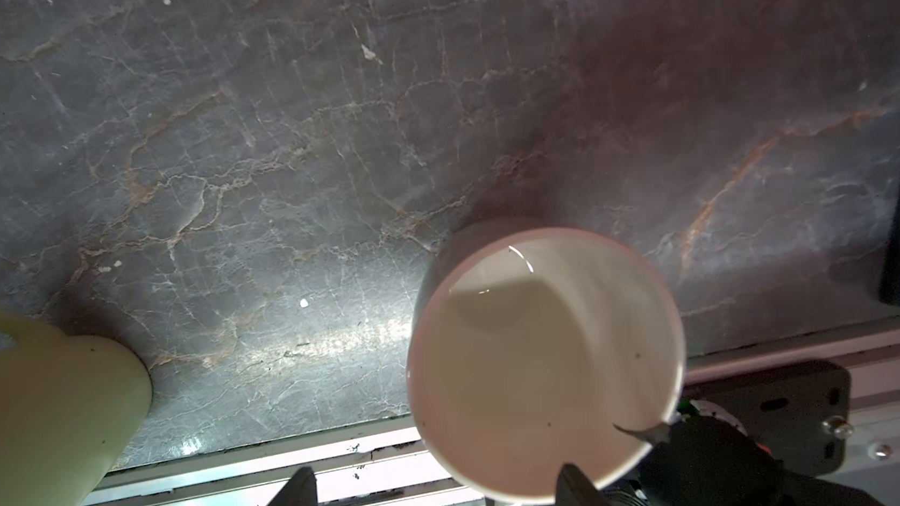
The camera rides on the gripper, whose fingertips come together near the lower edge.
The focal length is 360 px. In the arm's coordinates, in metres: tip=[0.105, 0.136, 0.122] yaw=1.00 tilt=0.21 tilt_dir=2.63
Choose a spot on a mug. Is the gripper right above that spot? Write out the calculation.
Mug: at (36, 411)
Going straight down, the gripper lands at: (436, 451)
Error right in the image ≈ -0.166 m
Error up in the image ≈ -0.015 m, ignoring height (the point only appears above the landing spot because of the viewpoint)
Image right, in the arm's axes = (cos(yaw), sin(yaw)) = (cos(1.00), sin(1.00)) = (0.540, 0.841)
Image up, in the arm's axes = (-sin(yaw), cos(yaw)) = (-0.841, 0.540)
Move = error right * image right + error up * image up = -0.166 * (0.540, 0.841) + (-0.015) * (-0.841, 0.540) = (-0.077, -0.148) m
New position = tip + move = (0.105, 0.136) + (-0.077, -0.148) = (0.028, -0.012) m
Distance to move = sqrt((-0.077)^2 + (-0.148)^2) = 0.167 m
Lined up (within 0.02 m)? 0.167 >= 0.02, so no
